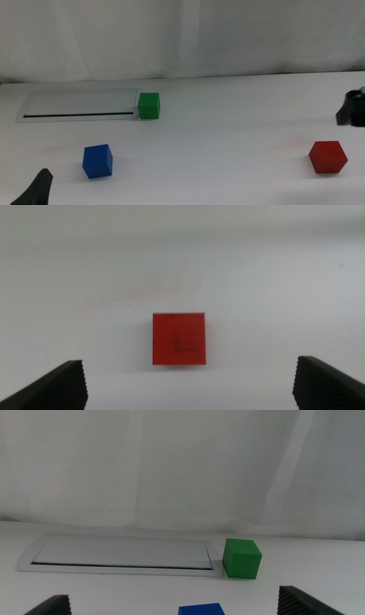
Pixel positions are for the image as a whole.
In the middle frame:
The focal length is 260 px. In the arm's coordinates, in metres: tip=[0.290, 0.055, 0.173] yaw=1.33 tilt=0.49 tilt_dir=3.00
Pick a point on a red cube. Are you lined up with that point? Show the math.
Red cube: at (179, 339)
Going straight down, the gripper lands at: (196, 357)
Gap right in the picture ≈ -0.017 m
Gap up in the picture ≈ 0.018 m
Picture right, in the arm's axes = (cos(yaw), sin(yaw)) = (cos(1.33), sin(1.33)) = (0.238, 0.971)
Picture up, in the arm's axes = (-sin(yaw), cos(yaw)) = (-0.971, 0.238)
Move = gap right × picture right + gap up × picture up = -0.017 × (0.238, 0.971) + 0.018 × (-0.971, 0.238) = (-0.022, -0.012) m
Target = tip + move = (0.290, 0.055) + (-0.022, -0.012) = (0.268, 0.043) m
Length of the move = √((-0.022)² + (-0.012)²) = 0.025 m
Lined up (within 0.02 m)? 0.025 ≥ 0.02, so no
